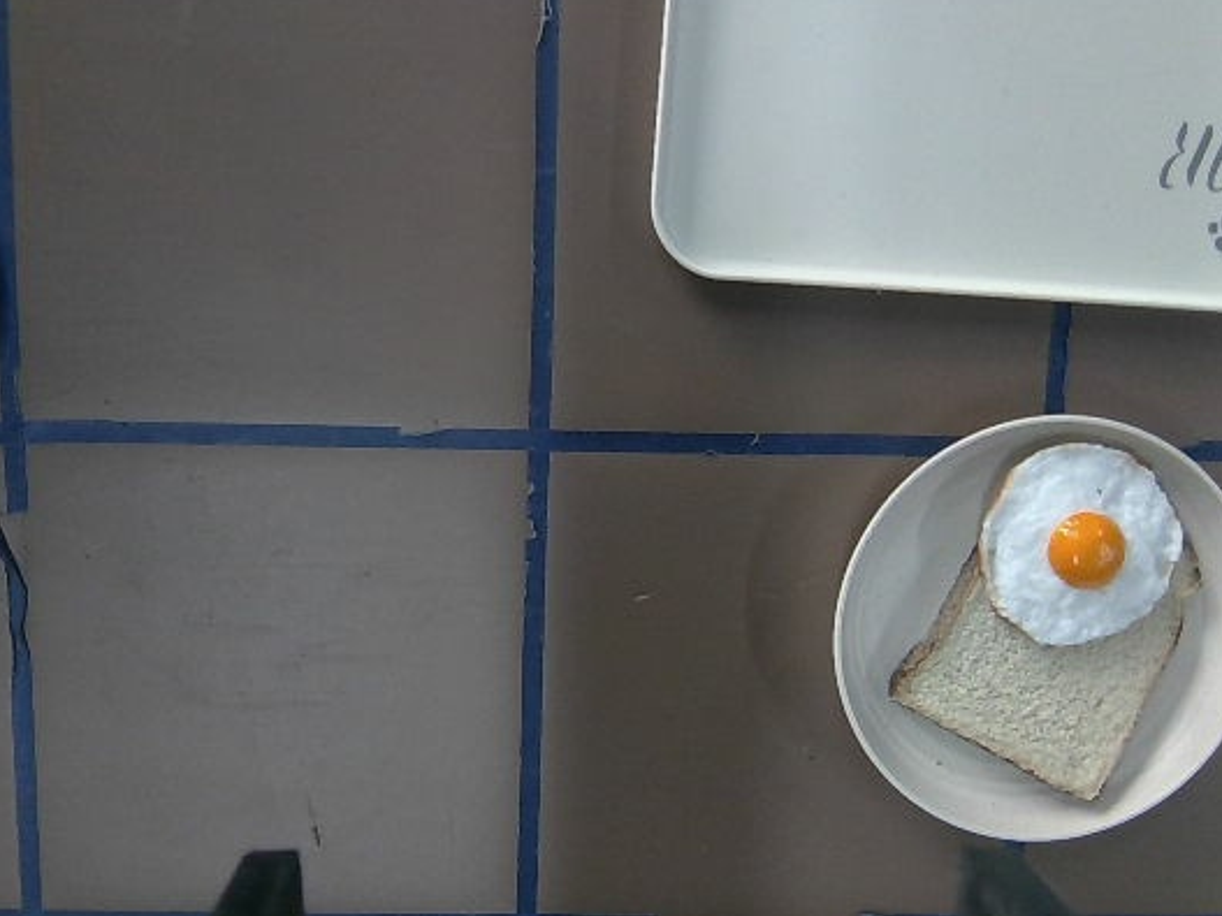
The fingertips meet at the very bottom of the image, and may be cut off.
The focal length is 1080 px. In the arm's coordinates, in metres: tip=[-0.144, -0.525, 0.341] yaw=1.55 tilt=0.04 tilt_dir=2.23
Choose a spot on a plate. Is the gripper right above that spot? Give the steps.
Plate: at (910, 555)
Where the gripper would land: (545, 551)
Error right in the picture ≈ 0.170 m
Error up in the picture ≈ -0.005 m
Picture right, in the arm's axes = (cos(yaw), sin(yaw)) = (cos(1.55), sin(1.55)) = (0.021, 1.000)
Picture up, in the arm's axes = (-sin(yaw), cos(yaw)) = (-1.000, 0.021)
Move = error right × picture right + error up × picture up = 0.170 × (0.021, 1.000) + (-0.005) × (-1.000, 0.021) = (0.009, 0.170) m
Goal = tip + move = (-0.144, -0.525) + (0.009, 0.170) = (-0.135, -0.355) m
Length of the move = √(0.009² + 0.170²) = 0.170 m
Lined up (within 0.02 m)? 0.170 ≥ 0.02, so no
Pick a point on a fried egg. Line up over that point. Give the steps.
Fried egg: at (1079, 534)
Where the gripper would land: (545, 551)
Error right in the picture ≈ 0.236 m
Error up in the picture ≈ 0.006 m
Picture right, in the arm's axes = (cos(yaw), sin(yaw)) = (cos(1.55), sin(1.55)) = (0.021, 1.000)
Picture up, in the arm's axes = (-sin(yaw), cos(yaw)) = (-1.000, 0.021)
Move = error right × picture right + error up × picture up = 0.236 × (0.021, 1.000) + 0.006 × (-1.000, 0.021) = (-0.001, 0.236) m
Goal = tip + move = (-0.144, -0.525) + (-0.001, 0.236) = (-0.145, -0.289) m
Length of the move = √((-0.001)² + 0.236²) = 0.236 m
Lined up to begin with (within 0.02 m)? 0.236 ≥ 0.02, so no
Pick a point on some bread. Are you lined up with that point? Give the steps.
Bread: at (1053, 708)
Where the gripper would land: (545, 551)
Error right in the picture ≈ 0.234 m
Error up in the picture ≈ -0.077 m
Picture right, in the arm's axes = (cos(yaw), sin(yaw)) = (cos(1.55), sin(1.55)) = (0.021, 1.000)
Picture up, in the arm's axes = (-sin(yaw), cos(yaw)) = (-1.000, 0.021)
Move = error right × picture right + error up × picture up = 0.234 × (0.021, 1.000) + (-0.077) × (-1.000, 0.021) = (0.082, 0.232) m
Goal = tip + move = (-0.144, -0.525) + (0.082, 0.232) = (-0.062, -0.293) m
Length of the move = √(0.082² + 0.232²) = 0.246 m
Lined up (within 0.02 m)? 0.246 ≥ 0.02, so no
